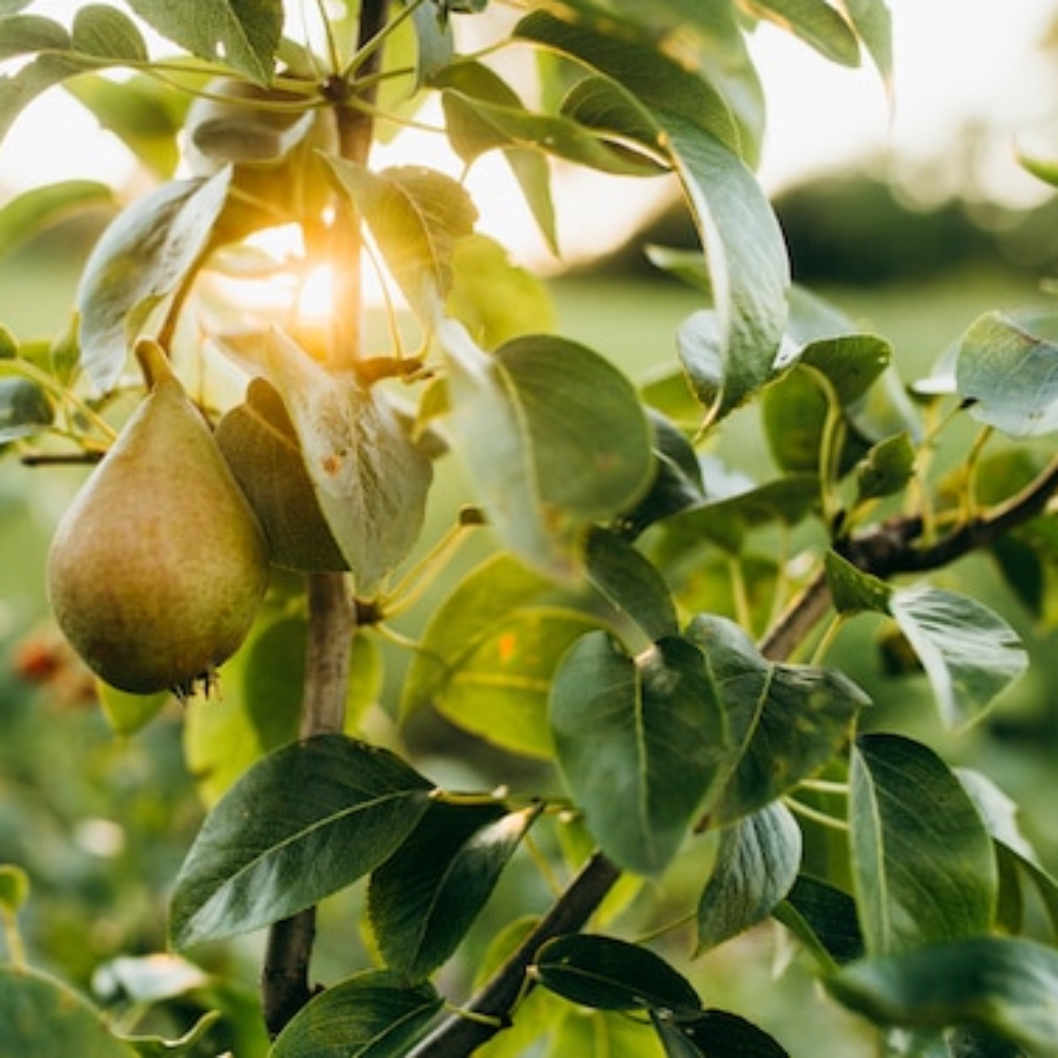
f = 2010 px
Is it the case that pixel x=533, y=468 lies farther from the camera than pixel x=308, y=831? nope
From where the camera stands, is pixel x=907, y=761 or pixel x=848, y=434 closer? pixel x=907, y=761
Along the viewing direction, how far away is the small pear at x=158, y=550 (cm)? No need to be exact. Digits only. 47
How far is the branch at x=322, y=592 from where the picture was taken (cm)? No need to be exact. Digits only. 53
